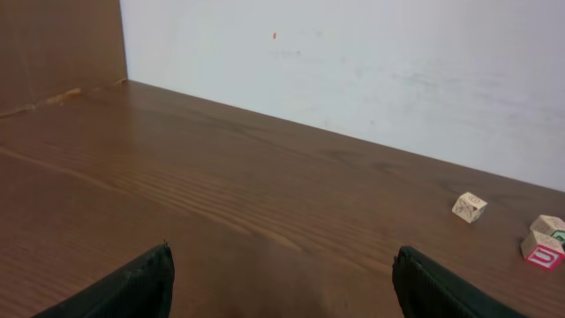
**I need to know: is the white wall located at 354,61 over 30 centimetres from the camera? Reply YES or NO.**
YES

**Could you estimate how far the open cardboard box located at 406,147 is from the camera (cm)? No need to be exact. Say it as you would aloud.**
Not found

